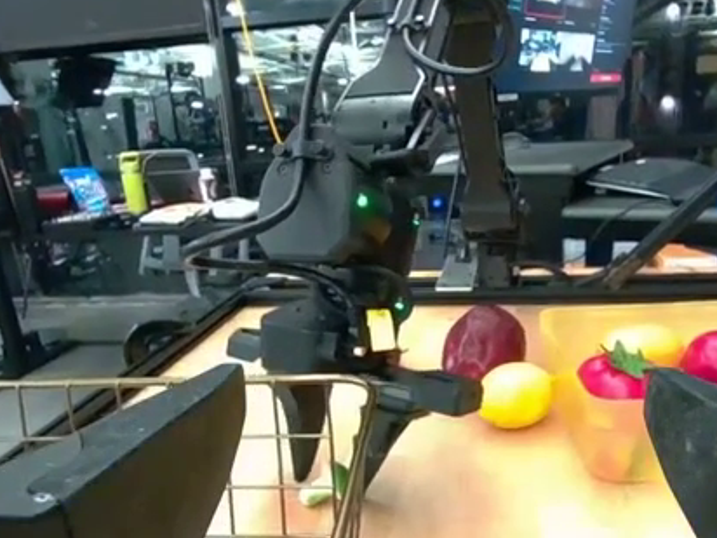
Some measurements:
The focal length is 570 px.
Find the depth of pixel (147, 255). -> Roughly 2.937 m
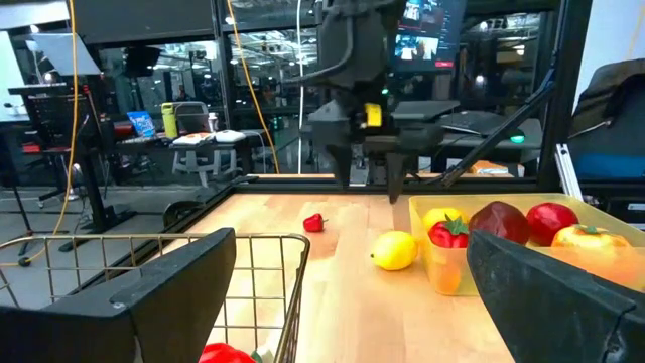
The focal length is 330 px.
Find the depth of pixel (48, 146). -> Roughly 1.977 m
